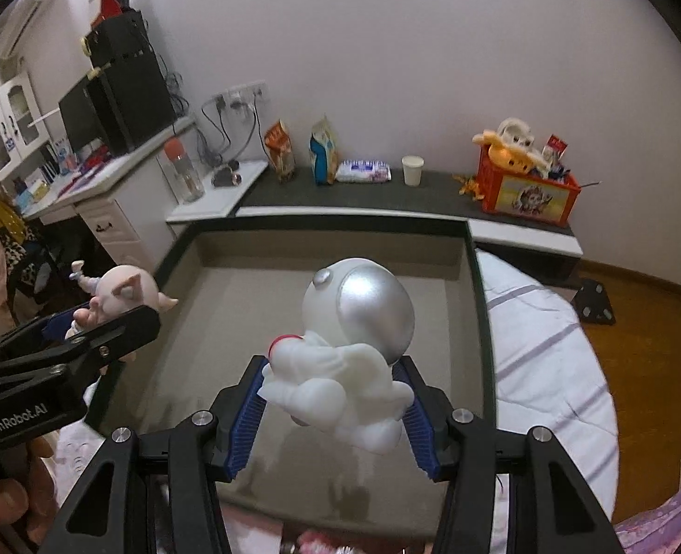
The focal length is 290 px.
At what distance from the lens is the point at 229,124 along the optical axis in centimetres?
99.2

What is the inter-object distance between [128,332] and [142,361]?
0.438 ft

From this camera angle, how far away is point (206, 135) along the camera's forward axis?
1044mm

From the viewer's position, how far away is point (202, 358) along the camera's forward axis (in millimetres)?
228

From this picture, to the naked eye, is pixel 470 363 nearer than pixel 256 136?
Yes

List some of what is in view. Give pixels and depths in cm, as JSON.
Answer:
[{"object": "silver visor", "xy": [378, 309], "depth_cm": 10.1}, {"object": "white striped cover", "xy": [545, 368], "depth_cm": 18.5}, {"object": "box", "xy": [326, 251], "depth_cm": 27.8}]

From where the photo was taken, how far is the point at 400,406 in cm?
8.4

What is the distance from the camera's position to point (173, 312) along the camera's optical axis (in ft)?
0.84

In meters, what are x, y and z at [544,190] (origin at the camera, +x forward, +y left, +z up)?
(0.692, -0.627, 0.273)

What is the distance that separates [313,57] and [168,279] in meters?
0.92

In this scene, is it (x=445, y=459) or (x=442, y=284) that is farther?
(x=442, y=284)

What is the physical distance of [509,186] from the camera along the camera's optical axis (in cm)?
72.9

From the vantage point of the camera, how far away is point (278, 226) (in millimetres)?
269

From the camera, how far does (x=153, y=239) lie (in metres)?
0.90

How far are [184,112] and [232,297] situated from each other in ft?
3.78

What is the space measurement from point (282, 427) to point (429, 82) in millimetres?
1011

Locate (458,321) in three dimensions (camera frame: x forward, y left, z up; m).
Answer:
(0.226, -0.099, -0.036)

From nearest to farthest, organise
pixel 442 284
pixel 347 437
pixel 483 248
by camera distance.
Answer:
pixel 347 437, pixel 442 284, pixel 483 248
